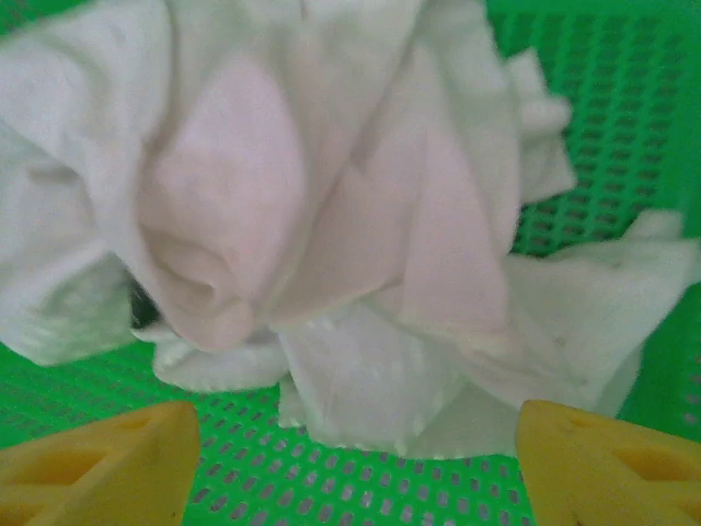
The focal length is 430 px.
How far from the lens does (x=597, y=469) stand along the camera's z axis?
0.210ft

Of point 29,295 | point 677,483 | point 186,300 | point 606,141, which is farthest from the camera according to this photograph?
point 606,141

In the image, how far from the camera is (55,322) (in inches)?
6.61

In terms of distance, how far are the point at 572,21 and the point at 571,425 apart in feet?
0.609

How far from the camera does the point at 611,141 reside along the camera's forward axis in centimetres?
18.6

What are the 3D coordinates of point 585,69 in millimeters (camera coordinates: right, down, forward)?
(102, -84, 188)

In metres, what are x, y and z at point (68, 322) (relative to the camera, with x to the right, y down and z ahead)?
(-0.116, 0.026, 0.171)

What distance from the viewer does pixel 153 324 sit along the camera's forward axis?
17.4 cm

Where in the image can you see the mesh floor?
[362, 488]

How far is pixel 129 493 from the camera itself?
0.221 feet

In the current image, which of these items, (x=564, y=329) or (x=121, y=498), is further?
(x=564, y=329)

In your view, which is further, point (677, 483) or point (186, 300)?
point (186, 300)

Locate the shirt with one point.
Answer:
(329,197)

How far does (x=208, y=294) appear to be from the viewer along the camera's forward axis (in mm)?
138

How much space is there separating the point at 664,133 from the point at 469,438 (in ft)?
0.497

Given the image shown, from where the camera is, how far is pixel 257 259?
5.25 inches

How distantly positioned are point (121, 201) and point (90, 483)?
0.317 ft

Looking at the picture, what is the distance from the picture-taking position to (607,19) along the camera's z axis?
185mm

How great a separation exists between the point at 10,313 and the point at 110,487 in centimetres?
13.9
